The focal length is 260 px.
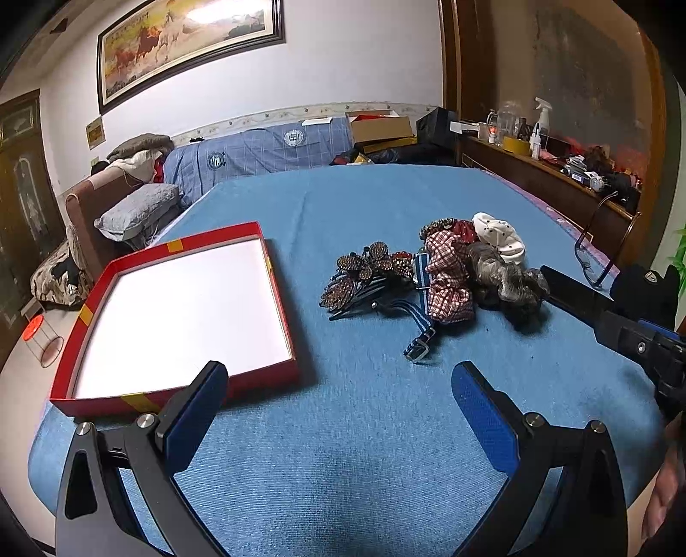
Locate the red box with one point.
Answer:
(280, 319)

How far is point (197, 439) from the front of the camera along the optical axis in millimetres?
70

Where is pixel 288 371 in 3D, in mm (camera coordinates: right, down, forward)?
(-39, 64, 189)

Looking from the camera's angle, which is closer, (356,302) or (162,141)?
(356,302)

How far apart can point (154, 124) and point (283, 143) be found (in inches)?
51.49

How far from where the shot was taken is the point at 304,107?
1.590 metres

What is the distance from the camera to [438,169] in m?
0.692

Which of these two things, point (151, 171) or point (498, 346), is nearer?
point (498, 346)

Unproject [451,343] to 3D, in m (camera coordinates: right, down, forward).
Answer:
(0.100, 0.051, 0.218)

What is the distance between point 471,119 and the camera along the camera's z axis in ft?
3.805

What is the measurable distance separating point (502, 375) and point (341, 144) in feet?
5.494

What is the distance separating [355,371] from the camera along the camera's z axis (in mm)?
205

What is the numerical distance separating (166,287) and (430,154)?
1.479 m

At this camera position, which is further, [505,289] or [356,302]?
[356,302]

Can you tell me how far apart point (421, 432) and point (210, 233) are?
36.9cm

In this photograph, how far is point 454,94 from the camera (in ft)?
4.005

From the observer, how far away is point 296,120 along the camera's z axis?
1.645 meters

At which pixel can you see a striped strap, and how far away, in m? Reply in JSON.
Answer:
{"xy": [422, 313], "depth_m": 0.229}

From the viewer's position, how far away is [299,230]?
0.407m
